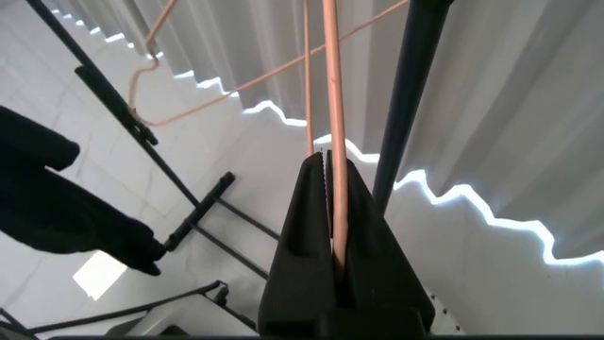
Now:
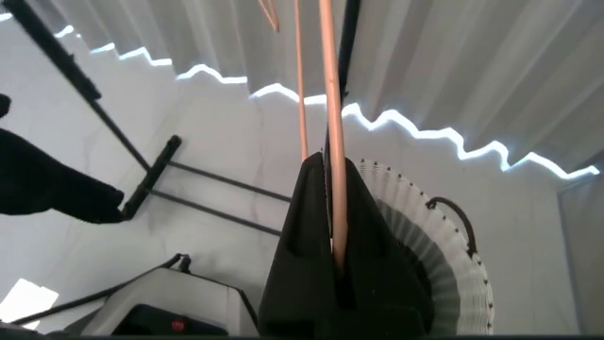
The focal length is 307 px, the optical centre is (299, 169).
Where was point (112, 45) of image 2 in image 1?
[192, 73]
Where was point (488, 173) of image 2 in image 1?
[585, 289]
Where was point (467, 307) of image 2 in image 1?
out of view
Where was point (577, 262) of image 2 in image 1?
out of view
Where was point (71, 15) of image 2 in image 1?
[163, 44]
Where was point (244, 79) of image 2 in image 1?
[306, 123]
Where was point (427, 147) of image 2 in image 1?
[503, 239]
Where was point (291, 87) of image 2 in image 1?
[352, 140]
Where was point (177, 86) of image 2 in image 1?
[242, 121]
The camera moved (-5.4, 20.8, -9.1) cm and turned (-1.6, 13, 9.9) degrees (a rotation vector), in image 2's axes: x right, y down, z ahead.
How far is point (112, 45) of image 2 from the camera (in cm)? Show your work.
Match in image 1: (192, 73)
Lens distortion: small
Corrected for the turn = (192, 73) rotated by (1.6, -13, -9.9) degrees = (86, 80)
Disparity in y = 80 - 45 = 35 px
Pixels from centre = 80 - 169 = -89 px
Depth = (focal length * move down - pixels from centre * move ahead) / disparity = (307 * 20.8 - (-89) * (-9.1)) / 35 = (6385.6 - 809.9) / 35 = 5575.7 / 35 = 159.3 cm
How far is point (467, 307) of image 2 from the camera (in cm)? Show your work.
Match in image 1: out of view, so can't triangulate
Depth: about 68.9 cm
